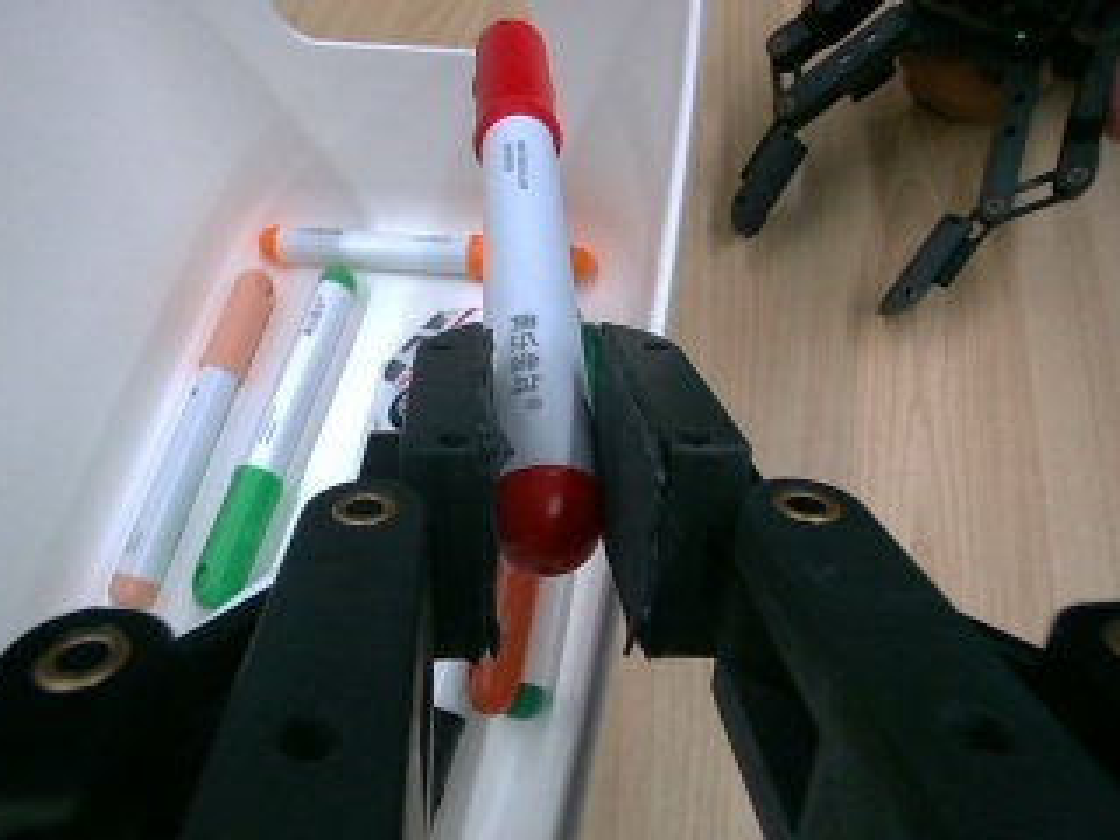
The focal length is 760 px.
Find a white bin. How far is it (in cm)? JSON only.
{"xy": [19, 201], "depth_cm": 21.6}
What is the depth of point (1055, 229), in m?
0.291
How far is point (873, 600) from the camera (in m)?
0.064
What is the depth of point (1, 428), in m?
0.220
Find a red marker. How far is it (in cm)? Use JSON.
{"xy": [544, 484], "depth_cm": 10.3}
